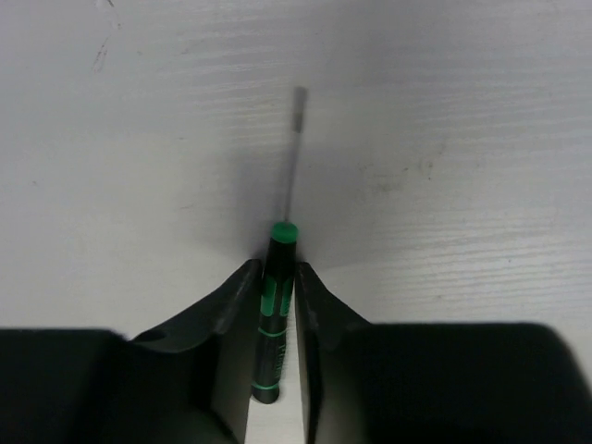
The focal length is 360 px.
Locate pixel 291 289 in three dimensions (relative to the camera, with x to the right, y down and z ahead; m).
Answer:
(0.000, 0.025, 0.146)

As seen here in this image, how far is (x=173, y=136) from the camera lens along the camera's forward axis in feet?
0.390

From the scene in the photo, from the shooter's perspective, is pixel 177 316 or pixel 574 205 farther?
pixel 574 205

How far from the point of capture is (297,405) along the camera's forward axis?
0.202 metres

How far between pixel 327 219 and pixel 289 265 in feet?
0.075

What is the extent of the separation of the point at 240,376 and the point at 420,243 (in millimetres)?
83

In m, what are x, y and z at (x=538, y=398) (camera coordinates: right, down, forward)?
(0.020, 0.014, 0.030)

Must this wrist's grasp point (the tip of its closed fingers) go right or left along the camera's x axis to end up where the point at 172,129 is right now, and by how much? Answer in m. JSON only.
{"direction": "left", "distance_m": 0.034}

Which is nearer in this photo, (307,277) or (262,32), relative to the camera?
(262,32)

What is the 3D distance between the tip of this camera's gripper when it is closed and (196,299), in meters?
0.041

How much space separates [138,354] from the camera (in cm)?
4.0

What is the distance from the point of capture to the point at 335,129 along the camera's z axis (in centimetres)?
11.4

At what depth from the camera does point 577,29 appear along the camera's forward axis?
96 mm

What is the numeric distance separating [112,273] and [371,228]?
0.111 m

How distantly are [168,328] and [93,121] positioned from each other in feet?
0.259

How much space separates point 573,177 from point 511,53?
0.162 feet

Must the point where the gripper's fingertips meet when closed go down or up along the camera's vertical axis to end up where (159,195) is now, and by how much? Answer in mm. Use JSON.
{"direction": "up", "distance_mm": 29}

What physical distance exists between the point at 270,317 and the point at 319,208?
5.1cm

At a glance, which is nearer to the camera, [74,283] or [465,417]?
[465,417]

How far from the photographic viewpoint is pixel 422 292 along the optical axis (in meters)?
0.151

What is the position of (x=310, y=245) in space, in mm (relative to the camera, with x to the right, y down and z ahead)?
(7, 7, 140)

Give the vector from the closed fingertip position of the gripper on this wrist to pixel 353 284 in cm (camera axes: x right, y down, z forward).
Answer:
(3.1, 0.7, 0.1)

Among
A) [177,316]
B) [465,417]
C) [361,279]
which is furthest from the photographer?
[361,279]

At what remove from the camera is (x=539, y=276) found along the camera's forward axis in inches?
5.61

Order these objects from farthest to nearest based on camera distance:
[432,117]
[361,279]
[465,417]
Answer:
[361,279] > [432,117] > [465,417]

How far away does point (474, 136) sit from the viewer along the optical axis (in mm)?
113

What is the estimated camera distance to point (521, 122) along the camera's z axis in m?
0.110
